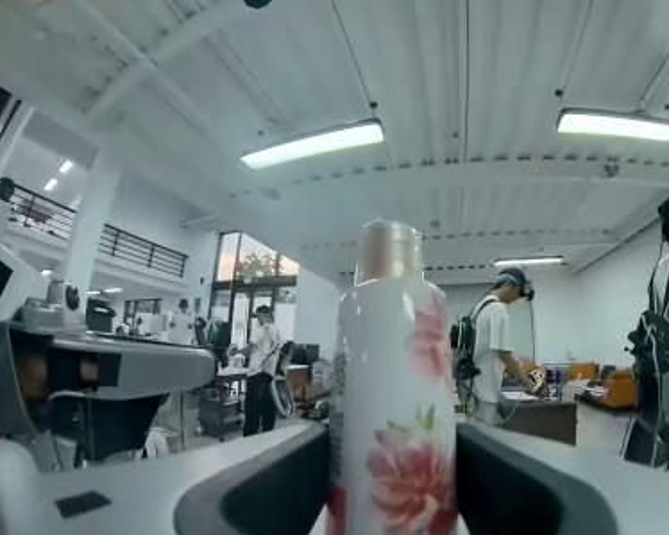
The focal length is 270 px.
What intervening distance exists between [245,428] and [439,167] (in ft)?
11.299

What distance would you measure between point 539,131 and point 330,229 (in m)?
3.166

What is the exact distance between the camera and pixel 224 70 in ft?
5.705

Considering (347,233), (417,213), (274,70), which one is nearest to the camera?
(274,70)

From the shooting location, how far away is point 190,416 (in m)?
2.759

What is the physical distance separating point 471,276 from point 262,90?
5.031 meters

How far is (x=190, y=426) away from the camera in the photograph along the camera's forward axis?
2716mm

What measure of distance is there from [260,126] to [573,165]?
2.962 metres

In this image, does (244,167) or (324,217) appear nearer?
(244,167)

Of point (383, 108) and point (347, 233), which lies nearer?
point (383, 108)

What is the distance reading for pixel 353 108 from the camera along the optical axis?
199.8 centimetres

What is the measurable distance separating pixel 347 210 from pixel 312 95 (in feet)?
6.075

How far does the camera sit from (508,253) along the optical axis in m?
4.193

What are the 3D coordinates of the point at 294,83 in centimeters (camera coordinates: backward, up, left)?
(-183.0, 134.5, 33.7)

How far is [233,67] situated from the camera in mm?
1714

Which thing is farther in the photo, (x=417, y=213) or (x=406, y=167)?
(x=417, y=213)

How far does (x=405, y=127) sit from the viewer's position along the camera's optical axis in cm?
212.4

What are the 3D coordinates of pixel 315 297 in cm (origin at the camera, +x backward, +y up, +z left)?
(-655.7, -73.1, 46.3)

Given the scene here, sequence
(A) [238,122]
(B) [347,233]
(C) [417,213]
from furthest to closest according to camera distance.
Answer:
(B) [347,233] > (C) [417,213] > (A) [238,122]

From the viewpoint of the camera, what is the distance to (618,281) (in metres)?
2.985

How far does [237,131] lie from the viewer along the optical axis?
2.354 m

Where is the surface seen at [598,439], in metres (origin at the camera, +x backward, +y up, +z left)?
(-1.668, -1.835, -2.735)

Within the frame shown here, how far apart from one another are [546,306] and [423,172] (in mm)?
4337
